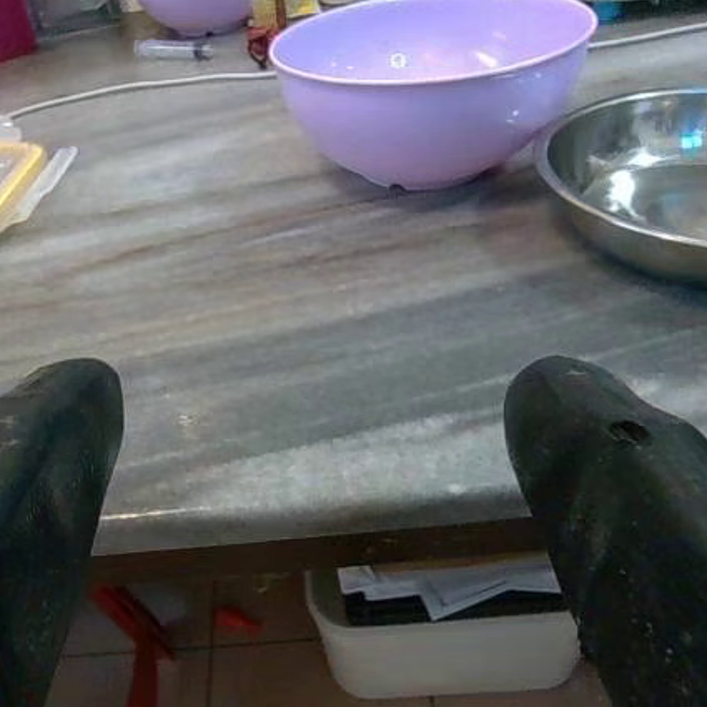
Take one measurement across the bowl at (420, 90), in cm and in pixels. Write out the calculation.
Physical span ≈ 11.8 cm
Opposite edges: (291, 113), (583, 62)
Span in pixels = √((583 - 291)² + (113 - 62)²) = 296 px
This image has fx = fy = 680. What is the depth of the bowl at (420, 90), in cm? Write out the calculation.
Depth = focal length × physical span / span in pixels = 680 × 11.8 / 296 = 27.1 cm
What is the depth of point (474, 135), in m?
0.266
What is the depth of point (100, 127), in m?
0.438
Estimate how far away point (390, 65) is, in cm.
35.8
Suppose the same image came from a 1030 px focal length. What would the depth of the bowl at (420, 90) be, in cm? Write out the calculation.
Depth = focal length × physical span / span in pixels = 1030 × 11.8 / 296 = 41.1 cm
